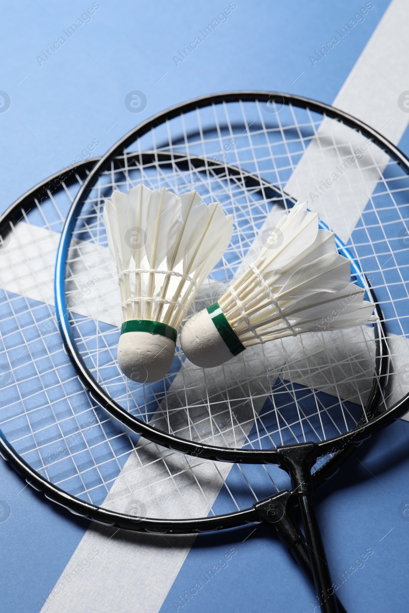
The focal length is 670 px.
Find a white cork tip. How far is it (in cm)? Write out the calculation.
Position in the image: (145, 356)
Endpoints: (117, 353), (173, 359)
Size in the image = √((173 − 117)² + (359 − 353)²) = 56 px
Actual size ≈ 2.5 cm
Depth = focal length × actual size / size in the image = 670 × 2.5 / 56 = 29.9 cm
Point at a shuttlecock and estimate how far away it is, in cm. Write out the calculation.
Position in the image: (159, 268)
Endpoints: (140, 380), (171, 193)
Size in the image = √((171 − 140)² + (380 − 193)²) = 190 px
Actual size ≈ 8.7 cm
Depth = focal length × actual size / size in the image = 670 × 8.7 / 190 = 30.7 cm
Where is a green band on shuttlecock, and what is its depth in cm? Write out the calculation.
Position in the image: (149, 328)
Endpoints: (122, 324), (177, 332)
Size in the image = √((177 − 122)² + (332 − 324)²) = 56 px
Actual size ≈ 2.5 cm
Depth = focal length × actual size / size in the image = 670 × 2.5 / 56 = 29.9 cm
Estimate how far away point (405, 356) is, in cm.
34.9
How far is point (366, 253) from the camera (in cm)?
37.5
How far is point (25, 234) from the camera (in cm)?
37.8
